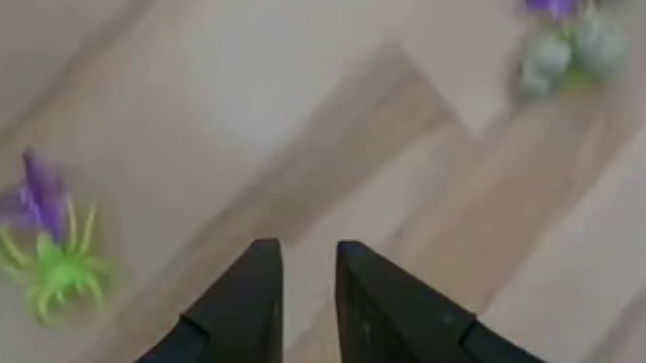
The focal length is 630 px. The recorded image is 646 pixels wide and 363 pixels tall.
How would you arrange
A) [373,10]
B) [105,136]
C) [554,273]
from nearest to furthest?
[105,136] → [373,10] → [554,273]

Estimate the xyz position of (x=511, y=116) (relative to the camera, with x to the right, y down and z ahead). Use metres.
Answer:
(0.059, -0.020, 0.203)

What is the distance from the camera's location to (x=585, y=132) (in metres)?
0.214

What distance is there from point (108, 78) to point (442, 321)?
116 millimetres

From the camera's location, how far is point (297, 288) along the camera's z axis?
0.608ft

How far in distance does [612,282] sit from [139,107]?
169mm

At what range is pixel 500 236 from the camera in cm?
20.7

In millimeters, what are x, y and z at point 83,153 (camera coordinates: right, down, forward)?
(-63, -7, 158)

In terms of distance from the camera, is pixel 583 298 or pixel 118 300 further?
pixel 583 298

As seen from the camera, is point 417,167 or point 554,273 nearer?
point 417,167

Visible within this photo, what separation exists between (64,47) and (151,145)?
3.4cm

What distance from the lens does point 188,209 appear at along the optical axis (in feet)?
0.559

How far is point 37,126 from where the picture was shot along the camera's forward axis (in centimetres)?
15.3

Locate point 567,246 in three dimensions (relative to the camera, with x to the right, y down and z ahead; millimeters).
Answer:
(80, 21, 217)

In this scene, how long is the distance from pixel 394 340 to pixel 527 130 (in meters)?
0.145

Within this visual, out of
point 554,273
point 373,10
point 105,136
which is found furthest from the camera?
point 554,273

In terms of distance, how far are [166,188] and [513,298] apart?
119 millimetres

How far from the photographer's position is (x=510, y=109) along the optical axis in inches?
7.97

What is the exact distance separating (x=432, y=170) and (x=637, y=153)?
3.05 inches

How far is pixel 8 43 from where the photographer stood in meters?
0.148

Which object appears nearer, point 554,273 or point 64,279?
point 64,279

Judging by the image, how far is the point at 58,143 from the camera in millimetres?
156

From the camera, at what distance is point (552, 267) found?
21.6cm
